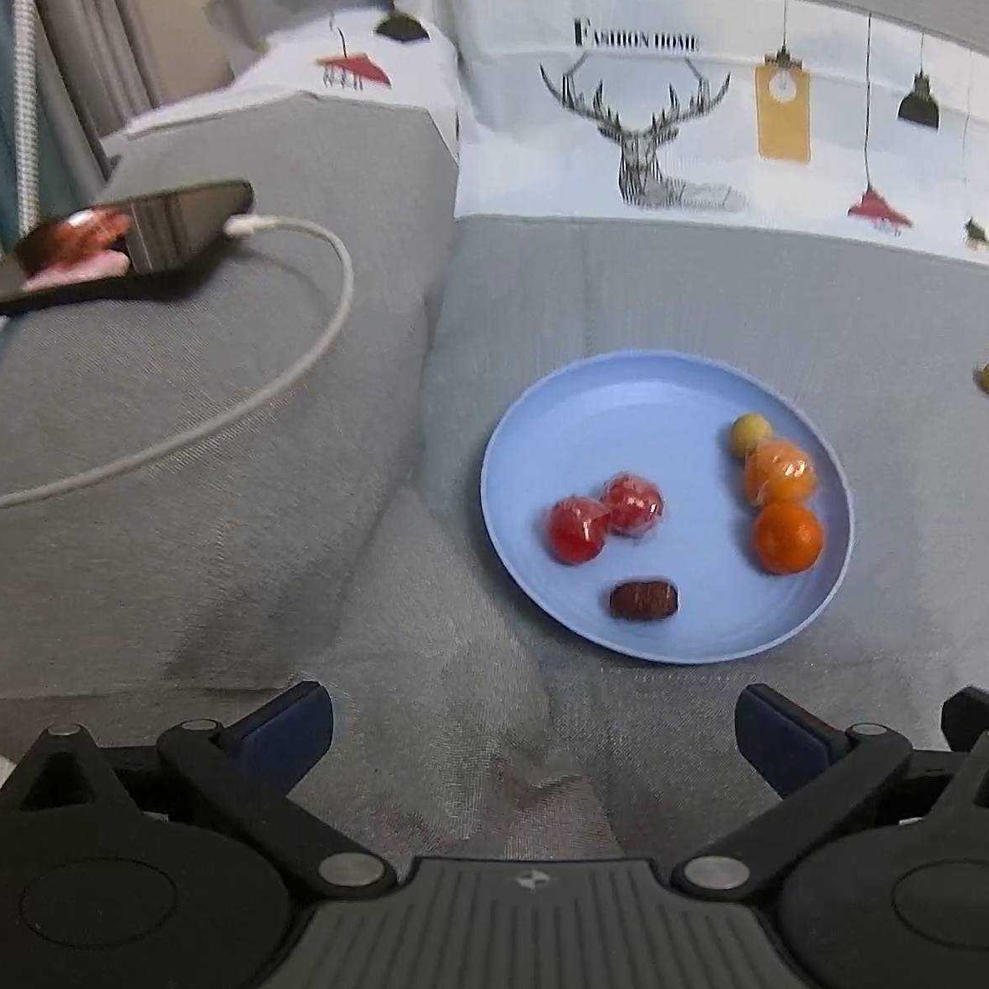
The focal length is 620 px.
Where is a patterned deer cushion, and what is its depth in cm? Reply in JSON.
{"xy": [724, 122], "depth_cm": 51.3}
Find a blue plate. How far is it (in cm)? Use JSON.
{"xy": [615, 398], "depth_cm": 36.6}
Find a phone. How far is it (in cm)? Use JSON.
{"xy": [108, 243], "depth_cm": 21.3}
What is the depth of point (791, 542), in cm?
29.5
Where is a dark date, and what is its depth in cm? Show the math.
Position in the image: (644, 601)
Edge pixels: (609, 602), (677, 600)
Apparent size = √((677 − 609)² + (602 − 600)²) = 68 px
Real size ≈ 3.3 cm
Depth = focal length × real size ÷ apparent size = 620 × 3.3 ÷ 68 = 30.1 cm
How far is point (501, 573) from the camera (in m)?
0.306
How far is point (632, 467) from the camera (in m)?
0.345
